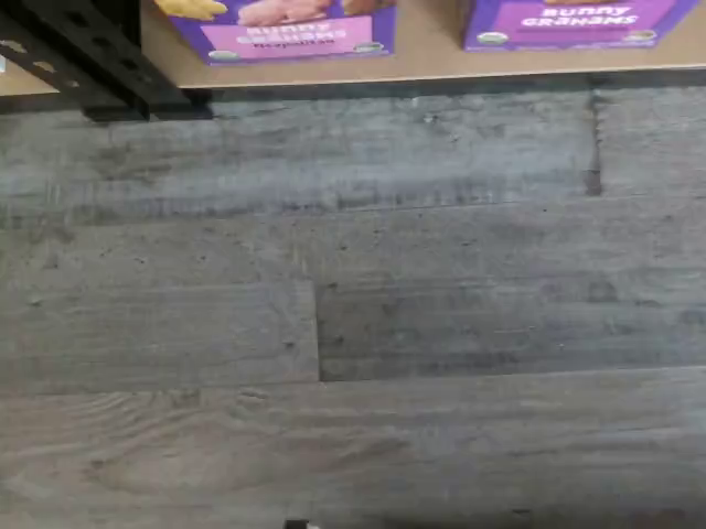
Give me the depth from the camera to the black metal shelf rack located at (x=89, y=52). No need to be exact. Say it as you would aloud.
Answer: forty-two centimetres
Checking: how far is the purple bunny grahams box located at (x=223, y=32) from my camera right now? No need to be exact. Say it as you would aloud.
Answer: forty-two centimetres
